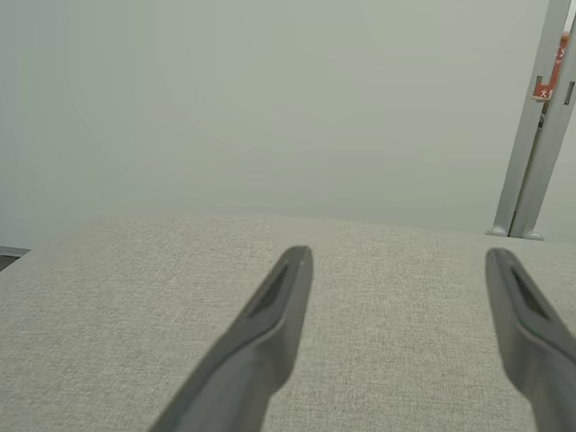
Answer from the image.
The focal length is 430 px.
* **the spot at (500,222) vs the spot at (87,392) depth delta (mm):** 453
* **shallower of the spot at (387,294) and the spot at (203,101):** spot at (387,294)
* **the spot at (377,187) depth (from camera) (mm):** 748
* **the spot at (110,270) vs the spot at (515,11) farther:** spot at (515,11)
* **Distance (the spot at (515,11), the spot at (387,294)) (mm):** 503
